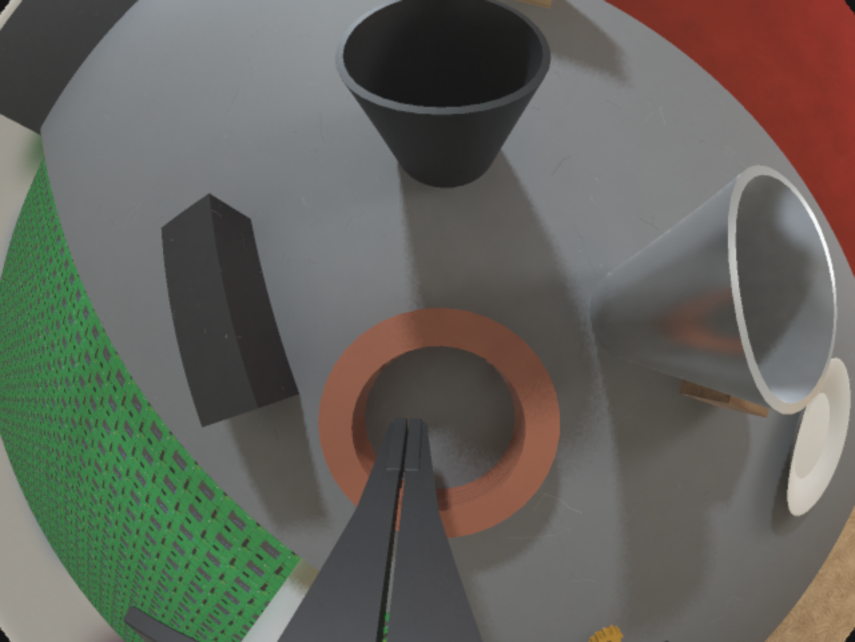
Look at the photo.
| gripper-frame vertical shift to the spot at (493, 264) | 7.0 cm up |
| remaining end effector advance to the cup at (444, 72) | 3.7 cm |
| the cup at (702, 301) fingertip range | 12.3 cm |
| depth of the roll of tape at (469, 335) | 13.5 cm |
